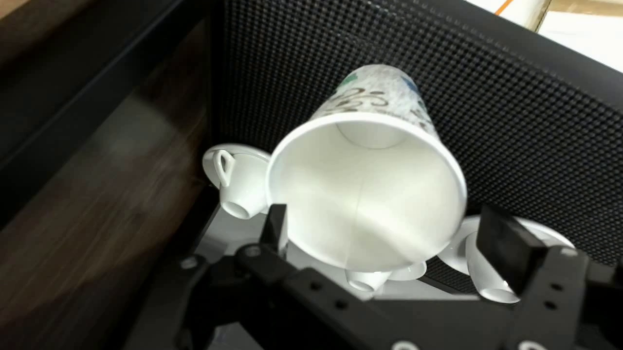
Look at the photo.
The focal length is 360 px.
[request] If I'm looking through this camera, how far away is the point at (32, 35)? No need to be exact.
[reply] 5 in
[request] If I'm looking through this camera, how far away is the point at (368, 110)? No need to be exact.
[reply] 6 in
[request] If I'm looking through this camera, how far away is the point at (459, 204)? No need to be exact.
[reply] 6 in
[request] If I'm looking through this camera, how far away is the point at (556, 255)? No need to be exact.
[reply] 4 in
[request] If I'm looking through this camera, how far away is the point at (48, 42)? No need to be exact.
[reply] 5 in
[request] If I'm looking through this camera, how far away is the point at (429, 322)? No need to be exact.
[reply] 3 in
